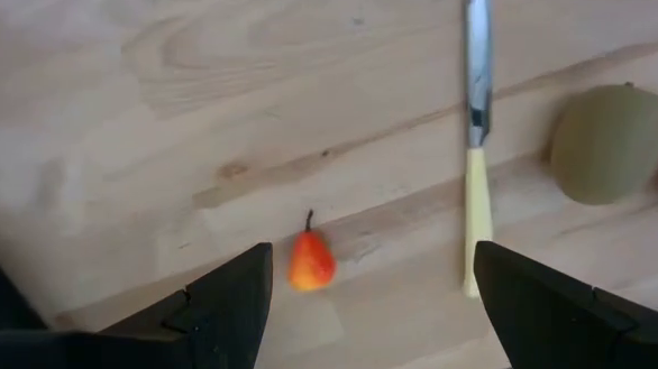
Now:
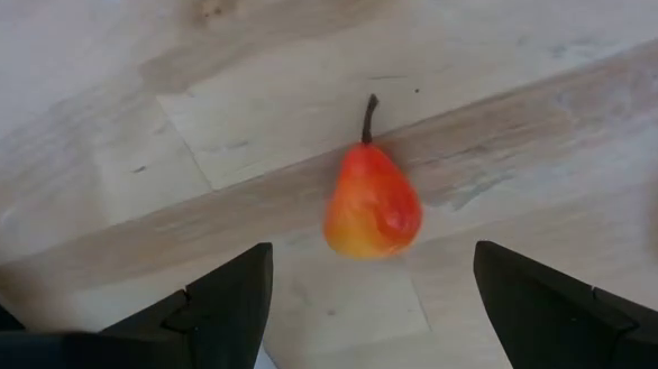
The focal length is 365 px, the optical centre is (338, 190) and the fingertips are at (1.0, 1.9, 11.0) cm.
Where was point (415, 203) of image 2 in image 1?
[333, 260]
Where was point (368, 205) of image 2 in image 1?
[310, 262]
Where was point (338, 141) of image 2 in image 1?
[293, 230]
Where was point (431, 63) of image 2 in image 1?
[338, 195]
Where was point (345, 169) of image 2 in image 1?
[298, 244]
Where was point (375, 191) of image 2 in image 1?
[313, 254]
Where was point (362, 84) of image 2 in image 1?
[305, 204]
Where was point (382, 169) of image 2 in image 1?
[316, 244]
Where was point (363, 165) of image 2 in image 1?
[307, 242]
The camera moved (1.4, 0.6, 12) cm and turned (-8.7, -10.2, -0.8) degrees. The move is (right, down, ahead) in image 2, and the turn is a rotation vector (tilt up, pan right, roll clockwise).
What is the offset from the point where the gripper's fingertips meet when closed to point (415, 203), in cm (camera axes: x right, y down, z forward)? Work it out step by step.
Match in image 1: (333, 260)
Lens distortion: small
Without the rotation = (333, 260) rotated by (8.7, 10.2, 0.8) degrees = (398, 205)
Disparity in x = 398 - 415 = -17 px
Pixels from centre = 398 - 338 = 60 px
Depth = (focal length * move right - pixels from centre * move ahead) / disparity = (365 * 1.4 - 60 * 12) / (-17) = (511 - 720) / (-17) = -209 / (-17) = 12.3 cm
Right of the camera = (x - centre x) * depth / focal length = (415 - 338) * 12.3 / 365 = 2.6 cm
Down from the camera = (y - centre y) * depth / focal length = (203 - 190) * 12.3 / 365 = 0.4 cm
Offset = (right, down, depth) - fingertips = (2.6, 0.4, 12.3) - (1.0, 1.9, 11.0) = (1.6, -1.5, 1.3) cm
Between the fingers? no
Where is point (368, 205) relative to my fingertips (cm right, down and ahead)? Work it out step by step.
Match in image 1: (310, 262)
Lens distortion: small
Without the rotation = (310, 262) rotated by (8.7, 10.2, 0.8) degrees = (375, 206)
Disparity in x = 375 - 368 = 7 px, too small to triangulate
Estimated depth ~ 11.0 cm
Right of the camera = (x - centre x) * depth / focal length = (368 - 338) * 11.0 / 365 = 0.9 cm
Down from the camera = (y - centre y) * depth / focal length = (205 - 190) * 11.0 / 365 = 0.5 cm
Offset = (right, down, depth) - fingertips = (0.9, 0.5, 11.0) - (1.0, 1.9, 11.0) = (-0.1, -1.4, 0.0) cm
Between the fingers? maybe
